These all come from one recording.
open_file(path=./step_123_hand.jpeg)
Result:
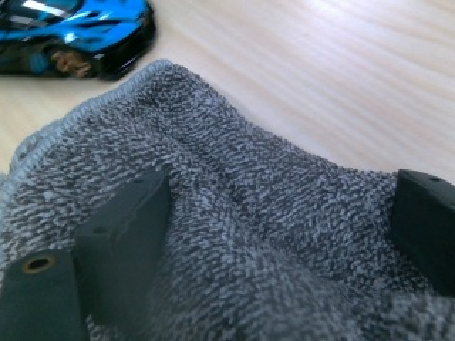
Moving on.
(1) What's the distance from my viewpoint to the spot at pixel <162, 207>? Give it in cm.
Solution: 9
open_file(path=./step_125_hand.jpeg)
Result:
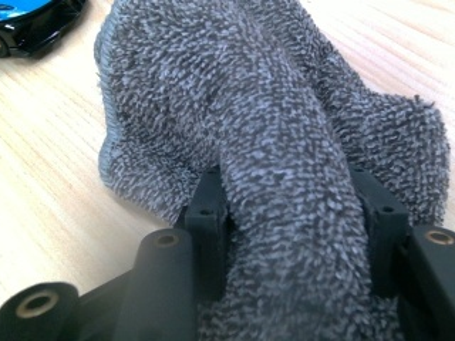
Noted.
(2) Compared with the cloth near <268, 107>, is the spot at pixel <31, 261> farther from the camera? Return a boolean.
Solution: true
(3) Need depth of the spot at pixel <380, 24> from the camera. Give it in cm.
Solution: 14
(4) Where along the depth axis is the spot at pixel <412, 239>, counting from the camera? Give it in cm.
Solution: 7
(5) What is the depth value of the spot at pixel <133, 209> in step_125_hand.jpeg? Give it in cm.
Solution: 10
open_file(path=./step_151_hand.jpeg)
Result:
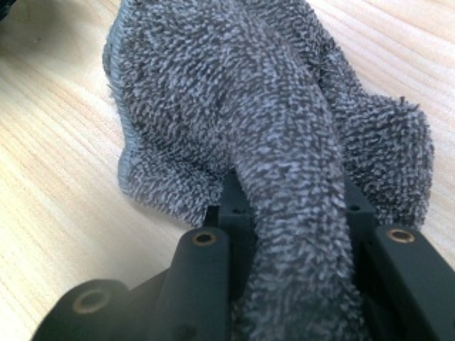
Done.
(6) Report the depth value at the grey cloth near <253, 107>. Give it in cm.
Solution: 8
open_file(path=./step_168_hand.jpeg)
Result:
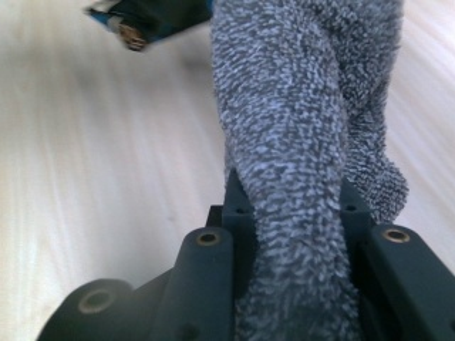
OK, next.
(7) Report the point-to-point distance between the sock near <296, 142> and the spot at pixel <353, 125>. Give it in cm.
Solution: 5
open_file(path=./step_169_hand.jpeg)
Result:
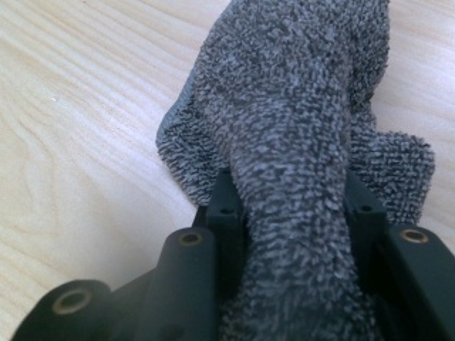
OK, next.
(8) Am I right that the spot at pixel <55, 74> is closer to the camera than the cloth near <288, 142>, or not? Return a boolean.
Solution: false
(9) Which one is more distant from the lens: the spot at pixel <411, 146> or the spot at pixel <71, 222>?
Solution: spot at pixel <71, 222>
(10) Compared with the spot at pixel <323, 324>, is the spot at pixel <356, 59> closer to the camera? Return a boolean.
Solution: false
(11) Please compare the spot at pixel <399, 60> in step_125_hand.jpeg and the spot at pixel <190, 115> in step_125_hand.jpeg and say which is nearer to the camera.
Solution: spot at pixel <190, 115> in step_125_hand.jpeg
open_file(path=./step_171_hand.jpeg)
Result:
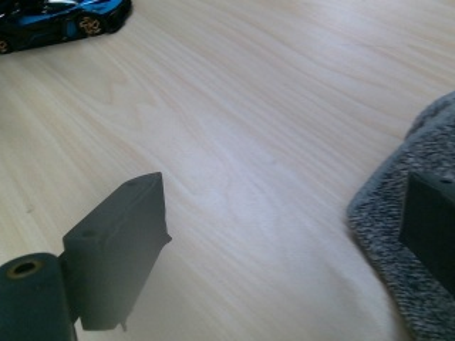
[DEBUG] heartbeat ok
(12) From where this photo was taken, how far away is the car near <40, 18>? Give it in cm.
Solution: 28
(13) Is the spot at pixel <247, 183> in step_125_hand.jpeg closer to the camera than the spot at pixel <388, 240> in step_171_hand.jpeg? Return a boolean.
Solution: true
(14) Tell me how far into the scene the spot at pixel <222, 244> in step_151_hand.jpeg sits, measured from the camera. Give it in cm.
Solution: 7
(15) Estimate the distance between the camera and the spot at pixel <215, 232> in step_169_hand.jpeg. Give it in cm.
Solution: 7
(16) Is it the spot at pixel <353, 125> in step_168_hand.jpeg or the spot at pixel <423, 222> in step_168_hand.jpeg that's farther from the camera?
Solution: spot at pixel <423, 222> in step_168_hand.jpeg
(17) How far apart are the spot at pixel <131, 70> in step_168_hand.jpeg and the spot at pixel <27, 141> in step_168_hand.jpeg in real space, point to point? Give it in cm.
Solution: 9
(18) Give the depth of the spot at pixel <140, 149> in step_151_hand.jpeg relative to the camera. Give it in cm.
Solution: 11
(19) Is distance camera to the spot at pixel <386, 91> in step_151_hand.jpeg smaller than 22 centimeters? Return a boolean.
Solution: true
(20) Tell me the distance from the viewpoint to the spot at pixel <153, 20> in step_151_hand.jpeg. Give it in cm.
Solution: 10
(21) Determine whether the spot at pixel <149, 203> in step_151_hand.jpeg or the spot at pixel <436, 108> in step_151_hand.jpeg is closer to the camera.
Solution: spot at pixel <149, 203> in step_151_hand.jpeg
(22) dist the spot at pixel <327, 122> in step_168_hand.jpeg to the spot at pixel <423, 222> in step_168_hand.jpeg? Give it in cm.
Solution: 12
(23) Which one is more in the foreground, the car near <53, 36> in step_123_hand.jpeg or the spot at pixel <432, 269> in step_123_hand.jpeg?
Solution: spot at pixel <432, 269> in step_123_hand.jpeg
